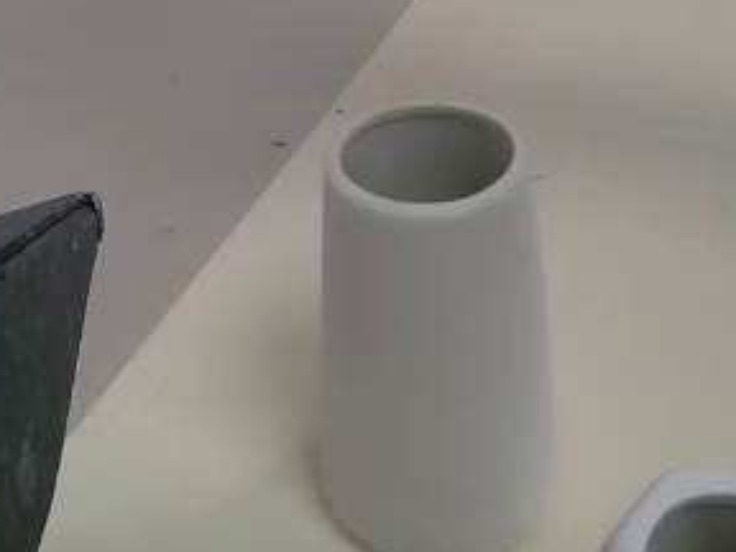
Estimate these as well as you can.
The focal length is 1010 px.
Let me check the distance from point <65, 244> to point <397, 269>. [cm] 17.5 centimeters.
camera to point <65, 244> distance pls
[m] 0.090 meters.
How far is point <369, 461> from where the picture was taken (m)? 0.307 meters.
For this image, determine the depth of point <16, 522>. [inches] 3.1 inches.
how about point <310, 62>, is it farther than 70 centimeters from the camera No.
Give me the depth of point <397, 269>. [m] 0.262 meters.
